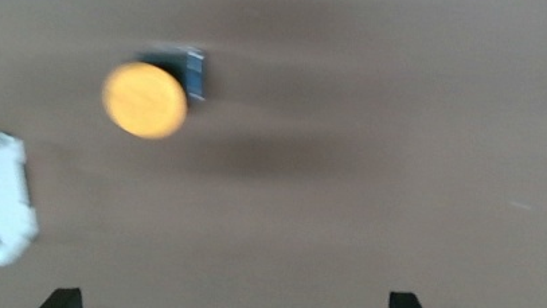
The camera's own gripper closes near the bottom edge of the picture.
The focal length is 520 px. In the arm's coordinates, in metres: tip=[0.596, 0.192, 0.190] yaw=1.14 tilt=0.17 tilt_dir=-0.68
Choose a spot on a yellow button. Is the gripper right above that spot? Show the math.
Yellow button: at (144, 100)
Going straight down, the gripper lands at: (267, 127)
Gap right in the picture: about -0.059 m
Gap up in the picture: about 0.038 m
Picture right, in the arm's axes = (cos(yaw), sin(yaw)) = (cos(1.14), sin(1.14)) = (0.418, 0.909)
Picture up, in the arm's axes = (-sin(yaw), cos(yaw)) = (-0.909, 0.418)
Move = gap right * picture right + gap up * picture up = -0.059 * (0.418, 0.909) + 0.038 * (-0.909, 0.418) = (-0.059, -0.038) m
Target = tip + move = (0.596, 0.192) + (-0.059, -0.038) = (0.537, 0.154) m
Length of the move = sqrt((-0.059)^2 + (-0.038)^2) = 0.070 m
Lined up (within 0.02 m)? 0.070 >= 0.02, so no
